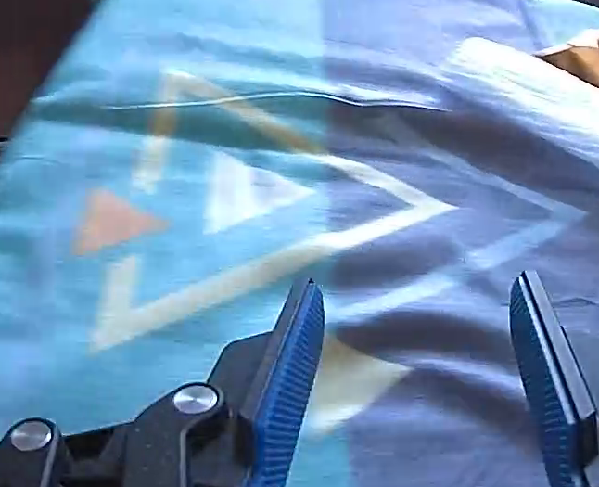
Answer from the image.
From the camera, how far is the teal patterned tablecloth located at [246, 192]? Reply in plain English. The teal patterned tablecloth located at [246, 192] has a depth from the camera of 219 millimetres.
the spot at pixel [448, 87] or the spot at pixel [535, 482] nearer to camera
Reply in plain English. Between the spot at pixel [448, 87] and the spot at pixel [535, 482], the one more in the foreground is the spot at pixel [535, 482].
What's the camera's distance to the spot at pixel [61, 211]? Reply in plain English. The distance between the lens and the spot at pixel [61, 211] is 196 millimetres.
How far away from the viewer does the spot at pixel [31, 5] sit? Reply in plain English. The photo places the spot at pixel [31, 5] at a depth of 504 millimetres.
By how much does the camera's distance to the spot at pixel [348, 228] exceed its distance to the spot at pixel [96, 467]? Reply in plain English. The camera's distance to the spot at pixel [348, 228] is greater than its distance to the spot at pixel [96, 467] by 135 millimetres.
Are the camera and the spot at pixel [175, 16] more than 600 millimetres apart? no
